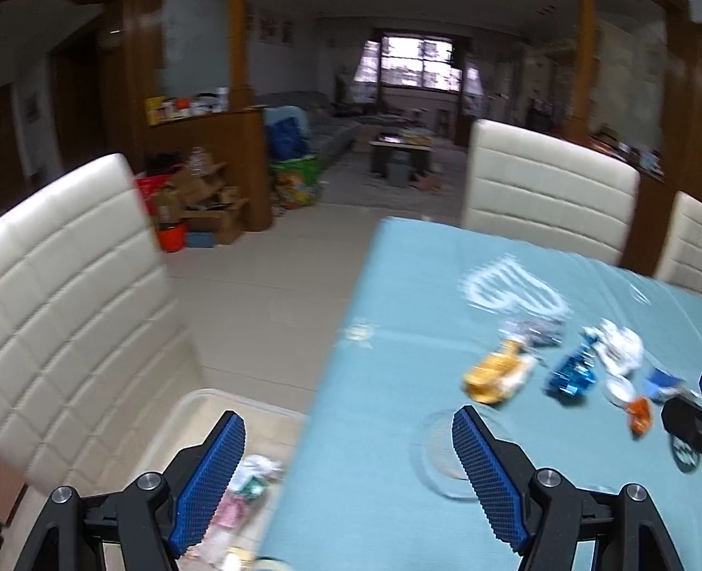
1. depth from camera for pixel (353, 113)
About 5203 millimeters.
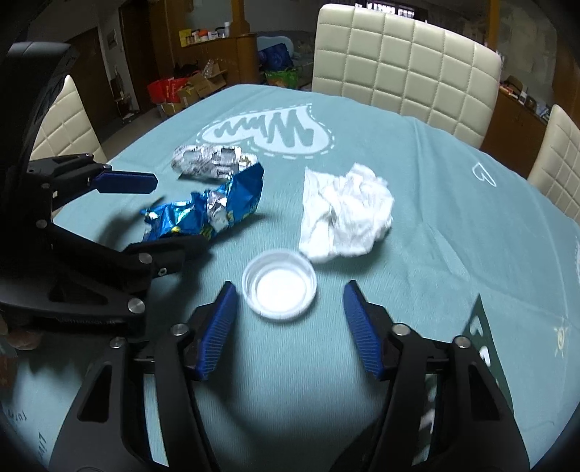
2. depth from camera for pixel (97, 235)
About 152 millimeters.
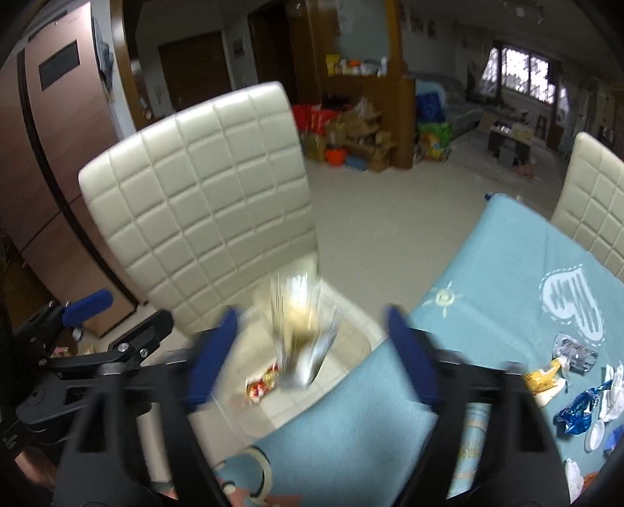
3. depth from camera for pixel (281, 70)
About 2641 millimeters.
